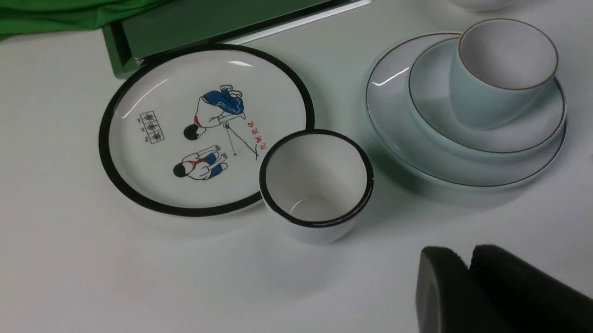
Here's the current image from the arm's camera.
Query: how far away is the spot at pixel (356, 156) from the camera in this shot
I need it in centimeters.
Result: 28.9 centimeters
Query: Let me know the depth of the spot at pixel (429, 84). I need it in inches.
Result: 14.7 inches
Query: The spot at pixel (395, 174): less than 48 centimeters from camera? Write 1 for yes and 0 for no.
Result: 1
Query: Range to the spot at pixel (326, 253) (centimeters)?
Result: 32.9 centimeters
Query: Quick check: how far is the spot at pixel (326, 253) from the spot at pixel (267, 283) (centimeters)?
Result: 5.2 centimeters
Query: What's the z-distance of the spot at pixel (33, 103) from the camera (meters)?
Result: 0.411 meters
